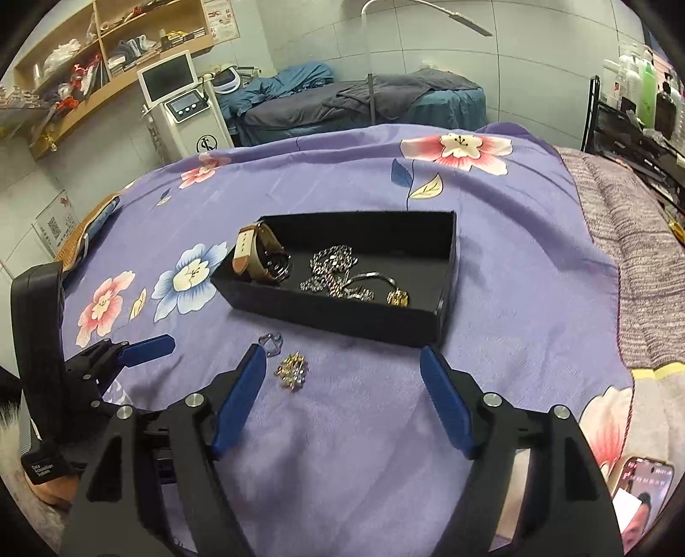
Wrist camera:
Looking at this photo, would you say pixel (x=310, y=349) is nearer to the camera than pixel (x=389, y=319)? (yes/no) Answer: no
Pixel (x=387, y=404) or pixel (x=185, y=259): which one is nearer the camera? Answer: pixel (x=387, y=404)
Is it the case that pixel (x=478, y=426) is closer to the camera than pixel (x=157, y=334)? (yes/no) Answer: yes
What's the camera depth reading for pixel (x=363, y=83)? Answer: ~31.5 in
